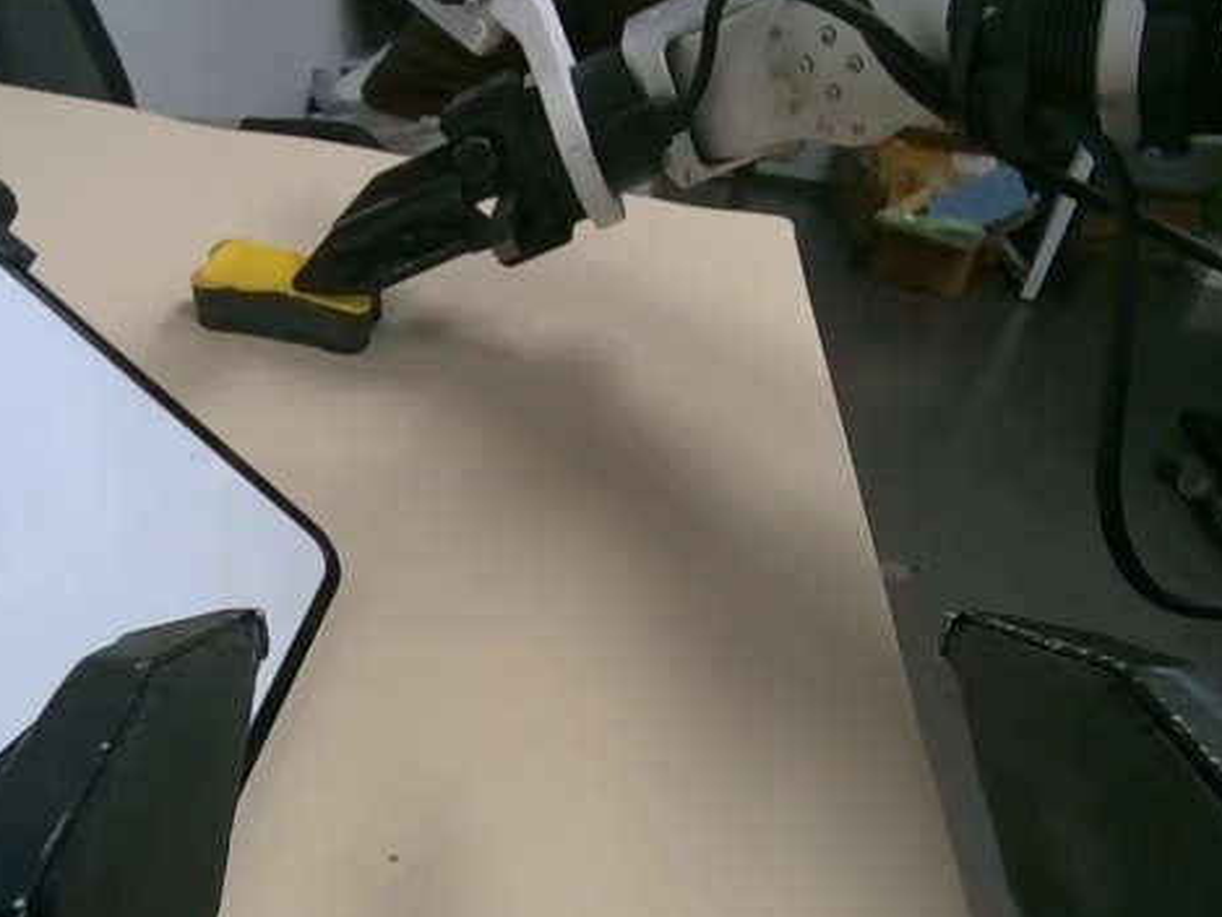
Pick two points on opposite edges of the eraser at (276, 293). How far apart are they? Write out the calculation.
Real size ≈ 7.5 cm
Edge pixels: (191, 278), (378, 312)
Apparent size = sqrt((378 - 191)^2 + (312 - 278)^2) = 190 px
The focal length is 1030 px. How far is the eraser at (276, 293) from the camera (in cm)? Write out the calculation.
Distance = focal length * real size / apparent size = 1030 * 7.5 / 190 = 40.7 cm
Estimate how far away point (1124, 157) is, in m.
0.265
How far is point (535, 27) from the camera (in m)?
0.327
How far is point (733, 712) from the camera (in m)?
0.274
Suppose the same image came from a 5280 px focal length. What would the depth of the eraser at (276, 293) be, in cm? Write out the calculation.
Distance = focal length * real size / apparent size = 5280 * 7.5 / 190 = 208.4 cm
